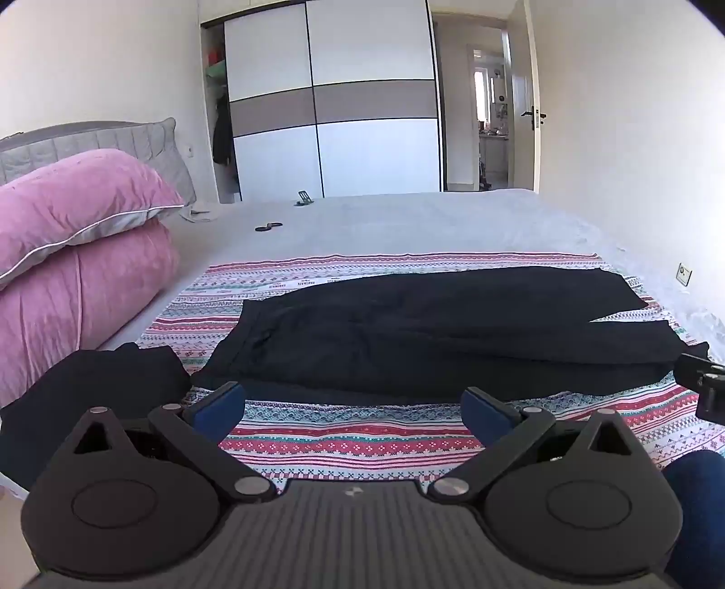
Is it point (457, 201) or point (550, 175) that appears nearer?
point (457, 201)

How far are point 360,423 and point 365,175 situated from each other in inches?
88.73

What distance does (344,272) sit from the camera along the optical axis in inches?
29.53

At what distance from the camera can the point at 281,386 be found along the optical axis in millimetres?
434

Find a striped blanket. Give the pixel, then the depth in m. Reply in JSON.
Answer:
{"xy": [362, 435], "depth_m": 0.359}

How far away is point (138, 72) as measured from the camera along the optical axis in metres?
1.224

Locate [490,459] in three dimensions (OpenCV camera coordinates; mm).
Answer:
(32, 36, 68)

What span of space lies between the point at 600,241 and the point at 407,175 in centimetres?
173.6

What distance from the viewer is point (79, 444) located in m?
0.062

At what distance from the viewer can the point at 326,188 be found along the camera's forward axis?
7.931 ft

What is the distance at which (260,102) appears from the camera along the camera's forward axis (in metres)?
2.080

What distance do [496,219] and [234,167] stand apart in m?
2.171

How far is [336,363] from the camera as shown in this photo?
46.2 cm

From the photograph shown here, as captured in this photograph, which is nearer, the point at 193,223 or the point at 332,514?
the point at 332,514

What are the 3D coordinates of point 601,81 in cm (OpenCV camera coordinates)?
(143.6, -130.2, 121.7)

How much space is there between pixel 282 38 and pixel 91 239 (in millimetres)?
2195

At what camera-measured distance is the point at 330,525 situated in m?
0.049

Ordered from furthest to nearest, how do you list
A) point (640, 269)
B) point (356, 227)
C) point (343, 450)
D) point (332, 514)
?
point (356, 227) > point (640, 269) > point (343, 450) > point (332, 514)
